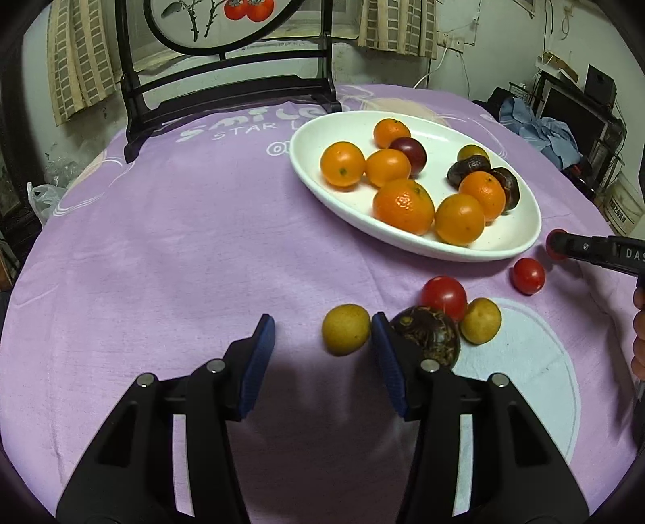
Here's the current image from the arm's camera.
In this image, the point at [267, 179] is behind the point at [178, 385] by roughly 157 millimeters.
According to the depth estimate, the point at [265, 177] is 228 millimeters from the camera.
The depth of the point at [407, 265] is 162 millimeters.
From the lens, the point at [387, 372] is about 90 millimeters away.
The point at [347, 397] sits 111 millimeters from the camera.
